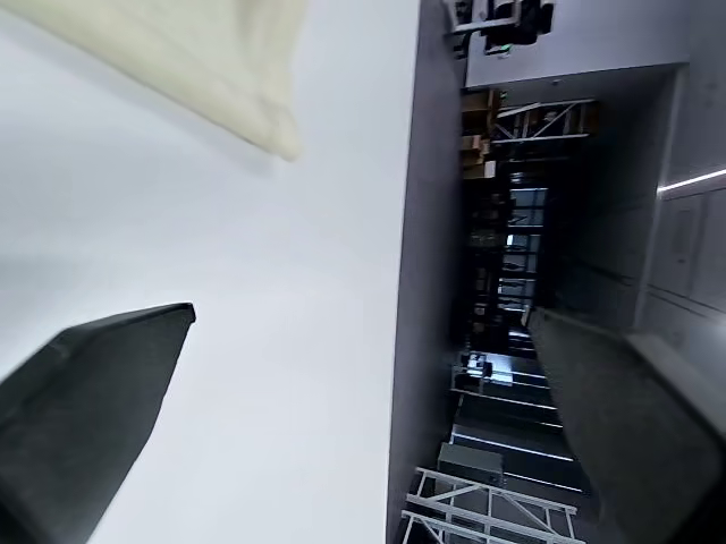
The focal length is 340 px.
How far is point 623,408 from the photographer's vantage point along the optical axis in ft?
0.198

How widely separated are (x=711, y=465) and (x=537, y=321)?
5.0cm

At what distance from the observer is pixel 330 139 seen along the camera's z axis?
0.284m

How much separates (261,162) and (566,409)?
8.06 inches

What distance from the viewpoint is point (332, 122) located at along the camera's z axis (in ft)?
0.937

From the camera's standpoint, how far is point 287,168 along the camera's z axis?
237 mm

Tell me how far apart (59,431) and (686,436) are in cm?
8.9

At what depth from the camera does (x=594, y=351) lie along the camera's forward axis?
0.062 metres

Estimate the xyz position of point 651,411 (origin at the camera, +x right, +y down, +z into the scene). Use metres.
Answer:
(0.046, 0.019, 0.055)

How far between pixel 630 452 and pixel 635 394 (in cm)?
1.1

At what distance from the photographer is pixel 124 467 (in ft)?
0.228

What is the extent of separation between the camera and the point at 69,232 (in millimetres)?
126

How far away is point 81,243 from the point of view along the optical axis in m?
0.129

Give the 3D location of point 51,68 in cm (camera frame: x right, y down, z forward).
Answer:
(-10.7, -7.7, 11.6)

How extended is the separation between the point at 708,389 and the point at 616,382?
0.044 feet

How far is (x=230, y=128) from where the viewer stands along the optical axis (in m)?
0.188

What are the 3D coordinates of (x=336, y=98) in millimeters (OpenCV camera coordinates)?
(-21, -161, 286)
